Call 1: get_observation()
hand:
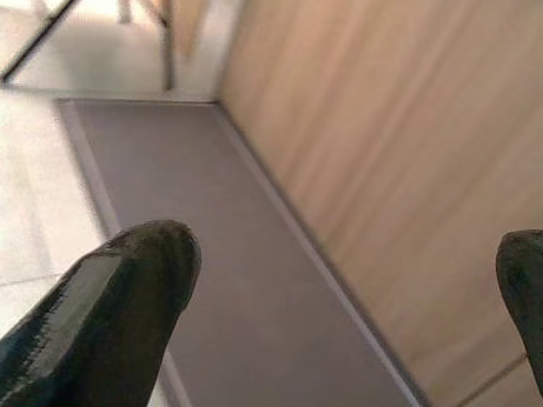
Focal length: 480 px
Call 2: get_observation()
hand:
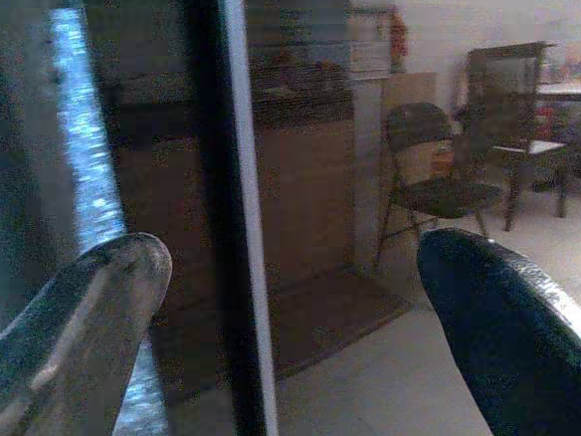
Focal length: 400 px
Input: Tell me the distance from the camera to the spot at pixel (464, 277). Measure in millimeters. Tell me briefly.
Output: The spot at pixel (464, 277) sits about 81 mm away.
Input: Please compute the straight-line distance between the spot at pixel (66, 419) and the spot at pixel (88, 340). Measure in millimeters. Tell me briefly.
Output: 12 mm
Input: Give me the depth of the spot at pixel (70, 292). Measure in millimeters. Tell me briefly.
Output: 68 mm, roughly.
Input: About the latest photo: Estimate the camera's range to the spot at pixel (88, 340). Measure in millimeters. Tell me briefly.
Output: Somewhere near 65 mm.
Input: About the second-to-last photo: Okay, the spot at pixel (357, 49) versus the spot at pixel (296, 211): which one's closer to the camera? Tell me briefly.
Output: The closer one is the spot at pixel (357, 49).
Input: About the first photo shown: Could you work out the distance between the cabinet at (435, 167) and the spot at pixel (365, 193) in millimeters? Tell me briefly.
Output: Roughly 200 mm in a straight line.
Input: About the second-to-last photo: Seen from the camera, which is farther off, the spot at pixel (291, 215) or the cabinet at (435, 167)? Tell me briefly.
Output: The spot at pixel (291, 215), it's more distant.
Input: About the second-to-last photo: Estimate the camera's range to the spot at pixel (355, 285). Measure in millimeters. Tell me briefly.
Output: About 1130 mm.
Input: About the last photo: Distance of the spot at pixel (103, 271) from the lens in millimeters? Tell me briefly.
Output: Depth: 74 mm.
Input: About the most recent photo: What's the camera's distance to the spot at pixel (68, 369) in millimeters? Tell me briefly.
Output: Depth: 60 mm.
